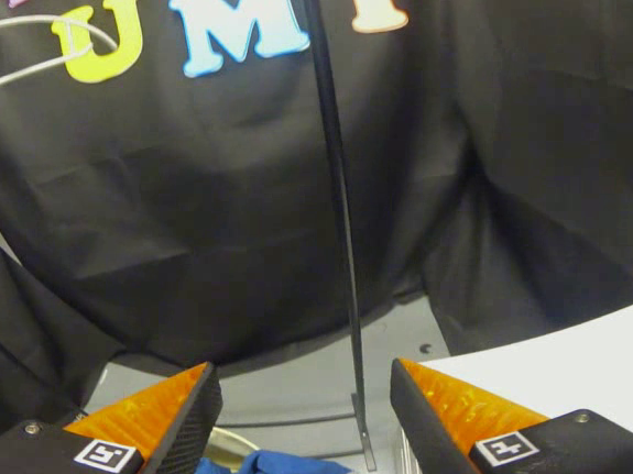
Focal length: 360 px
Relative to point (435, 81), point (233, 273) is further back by 23.8 centimeters.
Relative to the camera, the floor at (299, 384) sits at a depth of 119.1 centimeters.
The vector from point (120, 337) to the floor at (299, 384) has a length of 74.6 centimeters.
